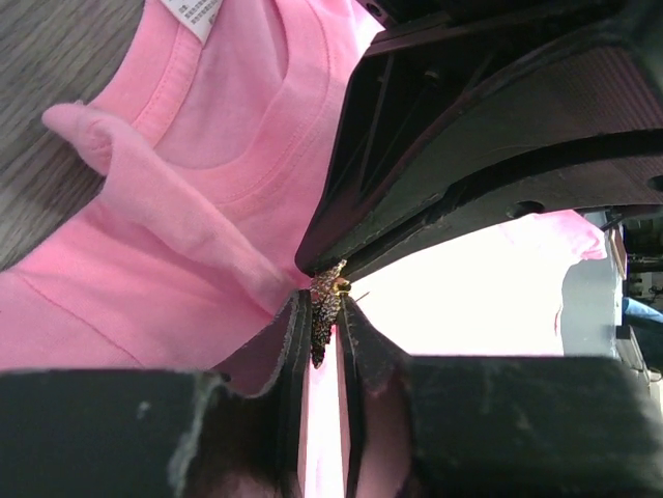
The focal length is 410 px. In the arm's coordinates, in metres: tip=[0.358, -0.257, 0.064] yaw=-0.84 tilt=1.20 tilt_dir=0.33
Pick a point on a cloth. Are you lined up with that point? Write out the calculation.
Cloth: at (208, 139)
Where the gripper would land if it went straight down: (253, 303)
Offset right in the picture ≈ -0.027 m
Offset up in the picture ≈ 0.067 m
Picture right, in the arm's axes = (cos(yaw), sin(yaw)) = (cos(-0.84), sin(-0.84)) = (0.667, -0.745)
Picture up, in the arm's axes = (-sin(yaw), cos(yaw)) = (0.745, 0.667)
Move = offset right × picture right + offset up × picture up = -0.027 × (0.667, -0.745) + 0.067 × (0.745, 0.667) = (0.032, 0.065) m
New position = tip + move = (0.358, -0.257) + (0.032, 0.065) = (0.390, -0.192) m
Distance to move = √(0.032² + 0.065²) = 0.072 m
Lined up (within 0.02 m)? 0.072 ≥ 0.02, so no
